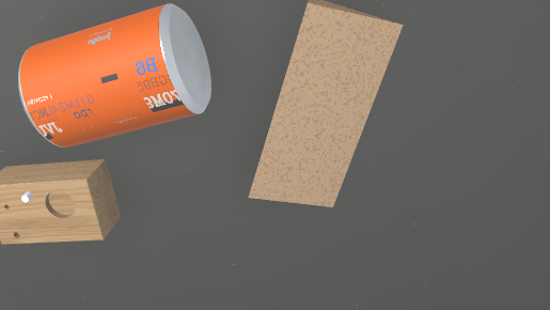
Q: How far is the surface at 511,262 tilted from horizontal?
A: 0 deg
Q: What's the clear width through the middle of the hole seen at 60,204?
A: 0.024 m
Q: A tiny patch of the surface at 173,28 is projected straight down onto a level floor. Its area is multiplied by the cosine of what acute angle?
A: 89 deg
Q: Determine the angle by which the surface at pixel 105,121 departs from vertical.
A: 58 deg
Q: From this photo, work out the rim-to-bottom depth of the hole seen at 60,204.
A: 0.006 m
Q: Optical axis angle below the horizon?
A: 65 deg
